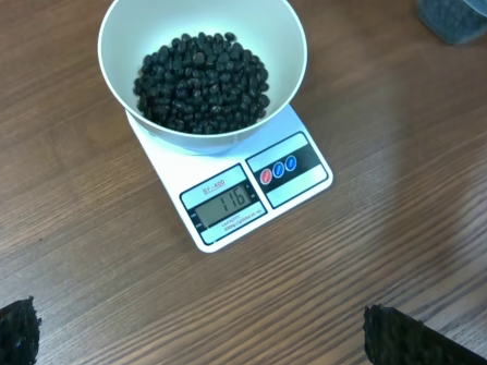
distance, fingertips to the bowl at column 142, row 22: 301 mm.
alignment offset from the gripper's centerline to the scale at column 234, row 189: Right: 23 mm, down: 68 mm.
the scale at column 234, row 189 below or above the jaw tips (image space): Above.
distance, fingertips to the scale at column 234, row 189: 245 mm.
